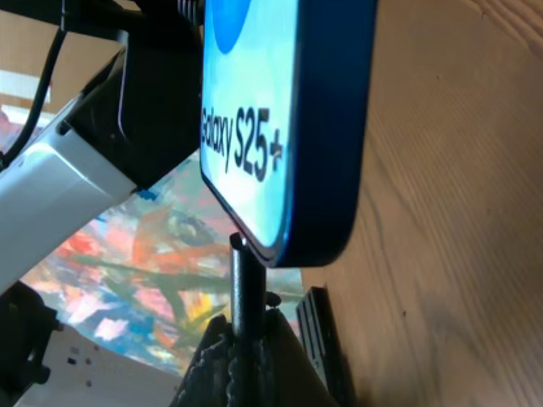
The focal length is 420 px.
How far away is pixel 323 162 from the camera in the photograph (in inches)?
1.60

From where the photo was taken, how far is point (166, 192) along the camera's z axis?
37.90 inches

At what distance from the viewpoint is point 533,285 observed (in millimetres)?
320

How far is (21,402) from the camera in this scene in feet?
0.99

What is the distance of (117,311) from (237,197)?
1371 millimetres

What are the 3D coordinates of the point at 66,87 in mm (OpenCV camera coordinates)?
(-382, -217, 747)

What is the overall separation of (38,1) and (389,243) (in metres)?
0.42

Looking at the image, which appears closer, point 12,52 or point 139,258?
point 12,52

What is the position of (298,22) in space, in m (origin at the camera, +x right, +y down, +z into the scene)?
(0.002, -0.017, 0.039)

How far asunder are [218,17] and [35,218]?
0.20 meters

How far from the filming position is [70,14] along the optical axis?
18.3cm

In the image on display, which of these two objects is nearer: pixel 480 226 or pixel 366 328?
pixel 480 226

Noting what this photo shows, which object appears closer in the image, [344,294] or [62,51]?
[344,294]

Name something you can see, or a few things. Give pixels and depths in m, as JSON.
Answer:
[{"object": "charger", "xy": [242, 285], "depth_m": 0.085}]

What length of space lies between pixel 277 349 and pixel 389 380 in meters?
0.42

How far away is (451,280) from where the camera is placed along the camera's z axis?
1.293 feet

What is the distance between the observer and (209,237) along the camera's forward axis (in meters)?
1.08

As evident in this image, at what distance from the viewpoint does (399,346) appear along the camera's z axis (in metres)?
0.45
